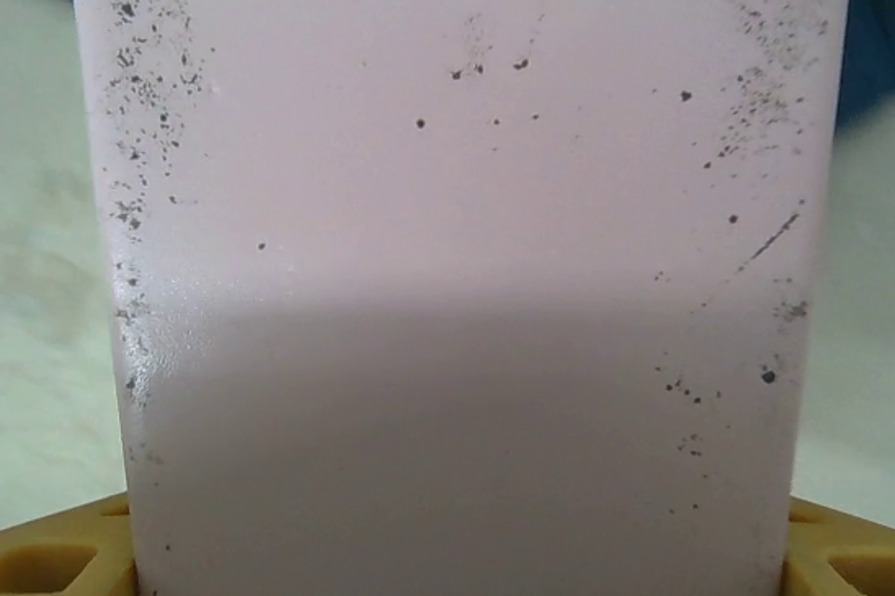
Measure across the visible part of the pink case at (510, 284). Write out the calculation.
True span: about 6.7 cm
Edge pixels: (113, 284), (812, 284)
Span in pixels = 812 - 113 = 699 px
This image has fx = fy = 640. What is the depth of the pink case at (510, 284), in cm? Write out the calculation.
Depth = focal length * true span / span in pixels = 640 * 6.7 / 699 = 6.1 cm
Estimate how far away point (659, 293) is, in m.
0.060
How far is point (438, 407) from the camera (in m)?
0.063
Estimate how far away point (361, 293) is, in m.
0.061
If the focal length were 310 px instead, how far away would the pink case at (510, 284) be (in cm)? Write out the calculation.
Depth = focal length * true span / span in pixels = 310 * 6.7 / 699 = 3.0 cm
